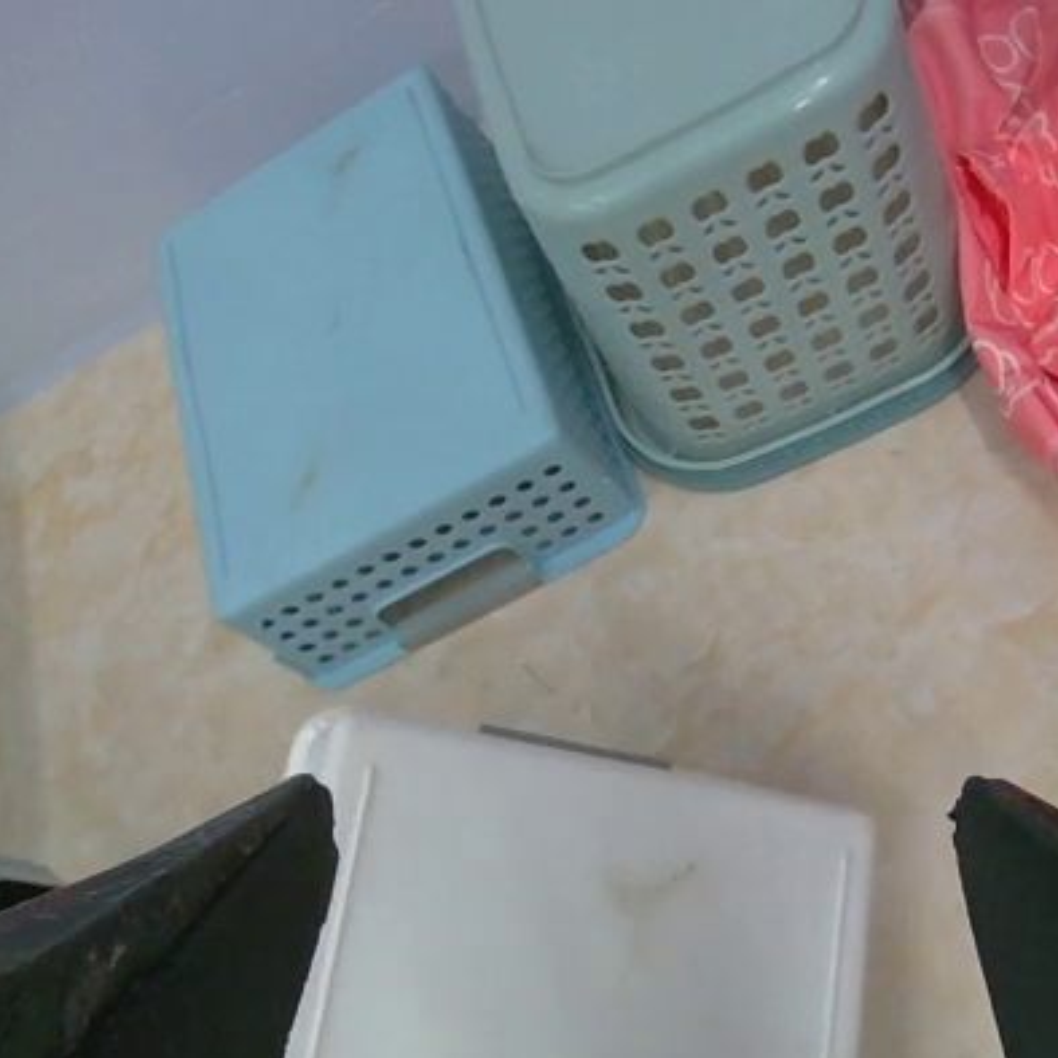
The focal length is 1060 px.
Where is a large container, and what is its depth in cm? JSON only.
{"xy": [726, 175], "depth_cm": 37.4}
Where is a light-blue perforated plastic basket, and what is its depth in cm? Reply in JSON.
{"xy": [404, 455], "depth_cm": 48.2}
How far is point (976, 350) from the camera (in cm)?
44.1
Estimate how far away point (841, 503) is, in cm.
49.4
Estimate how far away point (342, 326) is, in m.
0.52
